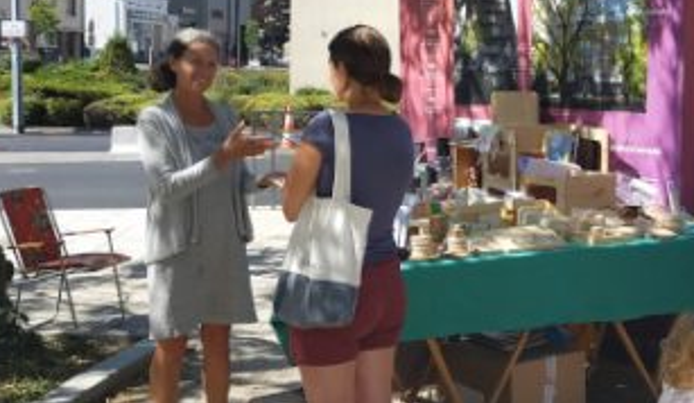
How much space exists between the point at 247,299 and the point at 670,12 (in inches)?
111

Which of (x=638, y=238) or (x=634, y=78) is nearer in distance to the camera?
(x=638, y=238)

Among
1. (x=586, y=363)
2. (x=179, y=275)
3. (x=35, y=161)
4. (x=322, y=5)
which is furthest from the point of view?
(x=322, y=5)

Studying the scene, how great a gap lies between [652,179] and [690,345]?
3221 millimetres

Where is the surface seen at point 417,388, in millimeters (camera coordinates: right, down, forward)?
(345, 915, 5907)

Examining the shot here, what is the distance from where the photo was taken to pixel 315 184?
3825 mm

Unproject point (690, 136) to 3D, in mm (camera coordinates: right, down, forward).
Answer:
(1852, -350, 6340)

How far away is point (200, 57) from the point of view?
483cm

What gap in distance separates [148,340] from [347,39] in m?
4.05

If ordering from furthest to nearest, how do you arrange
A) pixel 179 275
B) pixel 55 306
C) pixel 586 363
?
pixel 55 306 → pixel 586 363 → pixel 179 275

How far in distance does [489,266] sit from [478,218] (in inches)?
29.7

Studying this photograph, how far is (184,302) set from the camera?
496cm

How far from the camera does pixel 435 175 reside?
25.1 feet

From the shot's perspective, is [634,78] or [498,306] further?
[634,78]

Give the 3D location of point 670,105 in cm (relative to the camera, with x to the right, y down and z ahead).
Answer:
(175, -52, 637)

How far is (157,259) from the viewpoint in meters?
4.96

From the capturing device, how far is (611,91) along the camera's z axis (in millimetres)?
6794

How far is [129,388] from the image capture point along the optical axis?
6.78 metres

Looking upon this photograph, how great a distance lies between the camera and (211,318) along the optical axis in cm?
502

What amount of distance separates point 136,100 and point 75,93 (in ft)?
5.89

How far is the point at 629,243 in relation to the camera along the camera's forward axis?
17.9 ft

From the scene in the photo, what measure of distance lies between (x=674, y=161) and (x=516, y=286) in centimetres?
170
